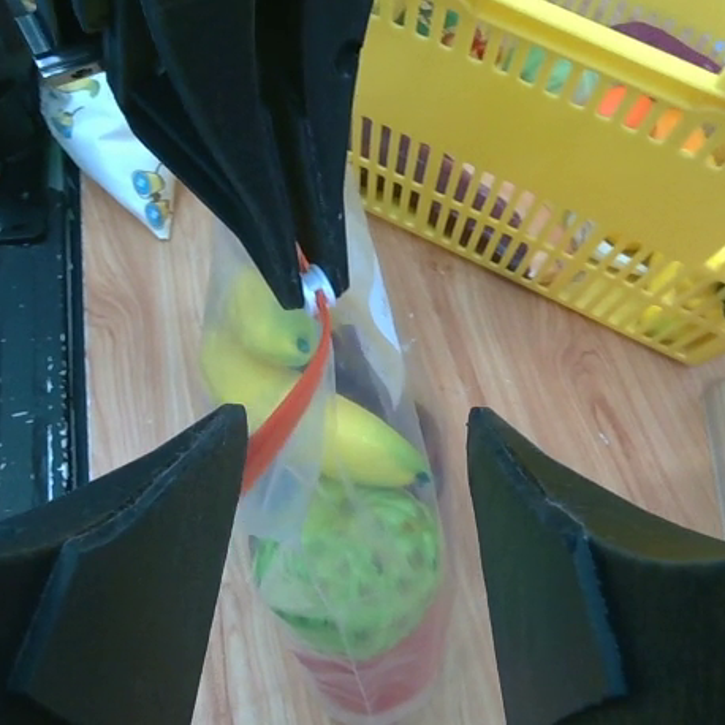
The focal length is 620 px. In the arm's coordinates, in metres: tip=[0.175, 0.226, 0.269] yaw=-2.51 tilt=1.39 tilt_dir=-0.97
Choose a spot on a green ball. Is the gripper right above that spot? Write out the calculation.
Green ball: at (352, 589)
Going straight down, the gripper lands at: (320, 520)
Gap right in the image ≈ 0.013 m
Gap up in the image ≈ -0.024 m
Image right, in the arm's axes = (cos(yaw), sin(yaw)) = (cos(-2.51), sin(-2.51)) = (-0.807, -0.590)
Image up, in the arm's axes = (-sin(yaw), cos(yaw)) = (0.590, -0.807)
Move = gap right × image right + gap up × image up = 0.013 × (-0.807, -0.590) + (-0.024) × (0.590, -0.807) = (-0.025, 0.012) m
Target = tip + move = (0.175, 0.226) + (-0.025, 0.012) = (0.150, 0.238) m
Distance to move = √((-0.025)² + 0.012²) = 0.028 m
Lined up (within 0.02 m)? 0.028 ≥ 0.02, so no
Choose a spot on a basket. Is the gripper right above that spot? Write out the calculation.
Basket: at (683, 203)
Going straight down, the gripper lands at: (320, 520)
Gap right in the image ≈ 0.202 m
Gap up in the image ≈ 0.190 m
Image right, in the arm's axes = (cos(yaw), sin(yaw)) = (cos(-2.51), sin(-2.51)) = (-0.807, -0.590)
Image up, in the arm's axes = (-sin(yaw), cos(yaw)) = (0.590, -0.807)
Move = gap right × image right + gap up × image up = 0.202 × (-0.807, -0.590) + 0.190 × (0.590, -0.807) = (-0.051, -0.273) m
Target = tip + move = (0.175, 0.226) + (-0.051, -0.273) = (0.124, -0.047) m
Distance to move = √((-0.051)² + (-0.273)²) = 0.278 m
Lined up (within 0.02 m)? 0.278 ≥ 0.02, so no
